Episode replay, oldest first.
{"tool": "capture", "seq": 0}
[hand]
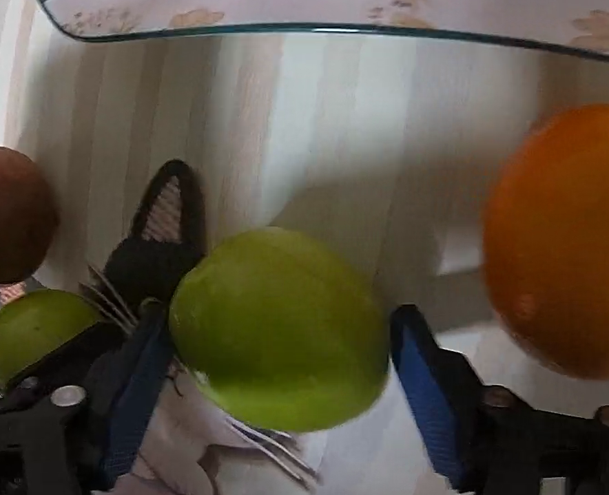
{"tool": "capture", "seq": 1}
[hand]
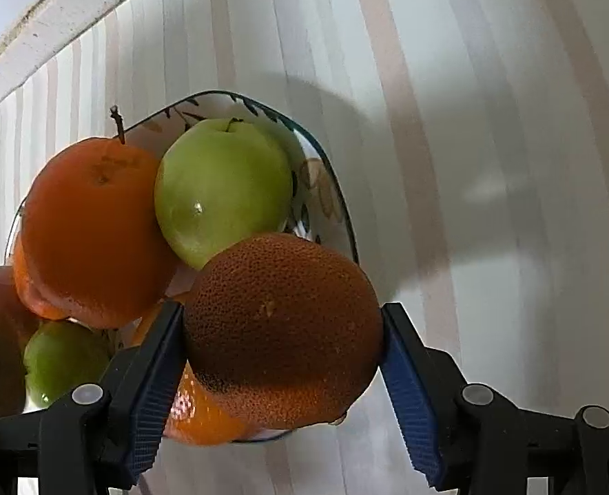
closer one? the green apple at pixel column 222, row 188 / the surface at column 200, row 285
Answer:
surface at column 200, row 285
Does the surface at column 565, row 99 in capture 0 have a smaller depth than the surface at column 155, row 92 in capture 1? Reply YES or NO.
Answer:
YES
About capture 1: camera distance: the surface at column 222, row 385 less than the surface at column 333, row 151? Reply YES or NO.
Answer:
YES
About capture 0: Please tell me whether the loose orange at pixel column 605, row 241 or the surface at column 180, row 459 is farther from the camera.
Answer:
surface at column 180, row 459
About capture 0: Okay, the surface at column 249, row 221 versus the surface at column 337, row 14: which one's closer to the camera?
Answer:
surface at column 337, row 14
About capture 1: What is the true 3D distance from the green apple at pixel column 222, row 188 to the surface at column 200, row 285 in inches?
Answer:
1.6
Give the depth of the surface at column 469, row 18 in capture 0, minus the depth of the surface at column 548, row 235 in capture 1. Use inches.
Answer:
-2.0
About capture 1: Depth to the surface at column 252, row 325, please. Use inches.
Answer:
3.9
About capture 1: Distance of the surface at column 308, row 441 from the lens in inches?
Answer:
7.4
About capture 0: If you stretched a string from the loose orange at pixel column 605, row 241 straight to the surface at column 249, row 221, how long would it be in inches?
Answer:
4.2
